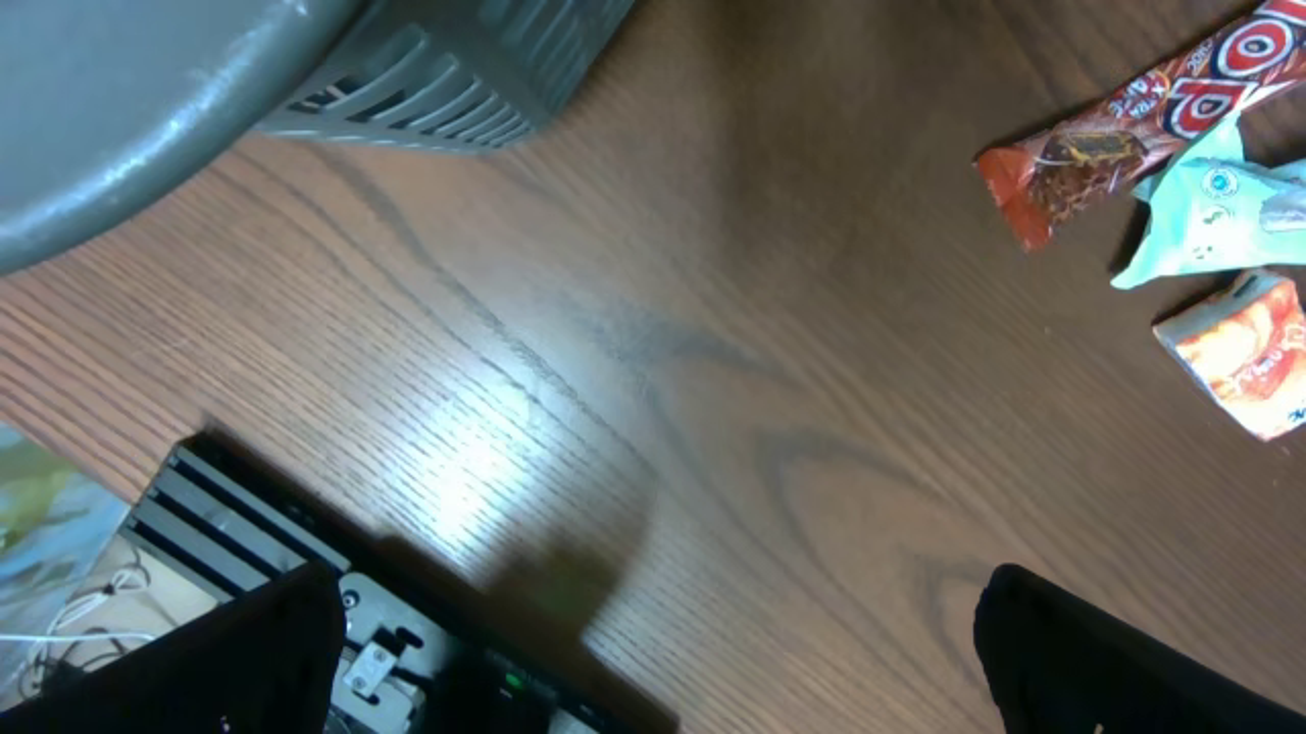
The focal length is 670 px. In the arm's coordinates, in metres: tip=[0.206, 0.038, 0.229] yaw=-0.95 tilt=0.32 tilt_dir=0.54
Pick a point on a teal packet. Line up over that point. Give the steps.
Teal packet: at (1227, 225)
Going straight down, the gripper lands at: (643, 368)
Error right in the picture ≈ 0.250 m
Error up in the picture ≈ 0.072 m
Picture right, in the arm's axes = (cos(yaw), sin(yaw)) = (cos(-0.95), sin(-0.95)) = (0.582, -0.813)
Picture up, in the arm's axes = (-sin(yaw), cos(yaw)) = (0.813, 0.582)
Move = error right · picture right + error up · picture up = 0.250 · (0.582, -0.813) + 0.072 · (0.813, 0.582) = (0.204, -0.161) m
Target = tip + move = (0.206, 0.038) + (0.204, -0.161) = (0.410, -0.123) m
Distance to move = √(0.204² + (-0.161)²) = 0.260 m
Lined up before the move (within 0.02 m)? 0.260 ≥ 0.02, so no
